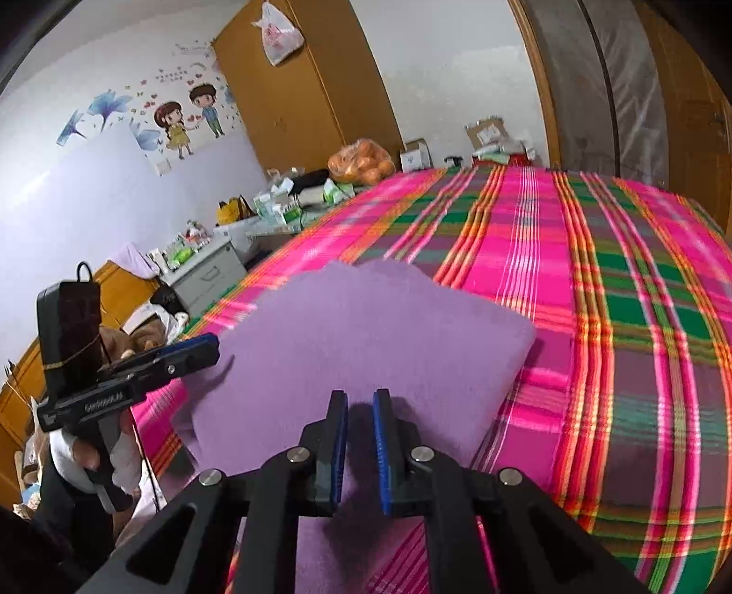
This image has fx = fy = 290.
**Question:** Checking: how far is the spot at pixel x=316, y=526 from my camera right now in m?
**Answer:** About 0.088 metres.

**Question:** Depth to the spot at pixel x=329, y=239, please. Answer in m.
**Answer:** It's roughly 0.426 metres from the lens.

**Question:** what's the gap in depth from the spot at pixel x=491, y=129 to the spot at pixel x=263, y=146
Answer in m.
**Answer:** The spot at pixel x=263, y=146 is 0.445 metres farther back.

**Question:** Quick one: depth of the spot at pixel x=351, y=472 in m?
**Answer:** I'd say 0.109 metres.

